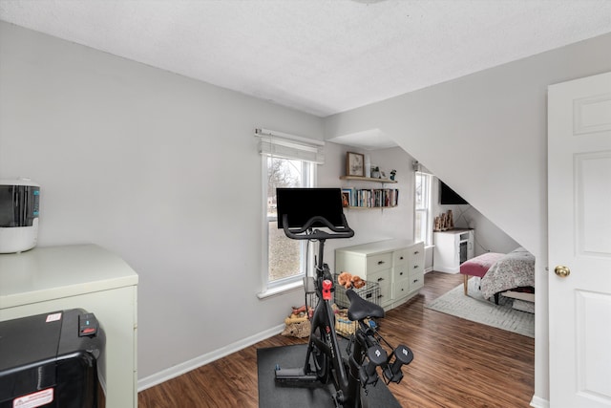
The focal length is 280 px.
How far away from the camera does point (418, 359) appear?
2354mm

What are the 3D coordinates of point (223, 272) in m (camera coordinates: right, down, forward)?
(-0.71, 0.60, 2.43)

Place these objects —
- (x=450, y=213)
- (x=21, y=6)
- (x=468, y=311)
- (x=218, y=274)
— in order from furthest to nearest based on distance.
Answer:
(x=450, y=213), (x=468, y=311), (x=218, y=274), (x=21, y=6)

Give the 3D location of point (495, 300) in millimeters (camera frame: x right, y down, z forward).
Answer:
(2445, 1244, 3605)

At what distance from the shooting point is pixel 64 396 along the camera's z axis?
65cm

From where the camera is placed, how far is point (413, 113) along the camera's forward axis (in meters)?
2.54

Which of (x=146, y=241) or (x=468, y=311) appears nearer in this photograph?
(x=146, y=241)

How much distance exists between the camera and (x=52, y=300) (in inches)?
36.9

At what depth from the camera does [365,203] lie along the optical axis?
11.8ft

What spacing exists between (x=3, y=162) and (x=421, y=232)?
5486 mm

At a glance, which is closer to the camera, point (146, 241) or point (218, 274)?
point (146, 241)

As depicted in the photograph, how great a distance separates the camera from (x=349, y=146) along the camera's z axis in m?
3.64

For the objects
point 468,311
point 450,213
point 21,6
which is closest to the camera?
point 21,6

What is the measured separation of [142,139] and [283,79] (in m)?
1.16

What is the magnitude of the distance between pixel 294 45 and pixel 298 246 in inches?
79.5

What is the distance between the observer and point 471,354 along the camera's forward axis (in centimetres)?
243

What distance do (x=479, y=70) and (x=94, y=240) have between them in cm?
298

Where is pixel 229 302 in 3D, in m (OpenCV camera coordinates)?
(-0.67, 0.87, 2.46)

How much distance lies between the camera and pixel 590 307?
63.8 inches

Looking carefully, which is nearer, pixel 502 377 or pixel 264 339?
pixel 502 377

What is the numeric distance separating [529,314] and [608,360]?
6.54 feet

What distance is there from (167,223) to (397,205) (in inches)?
131

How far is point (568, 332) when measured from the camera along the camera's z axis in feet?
5.56
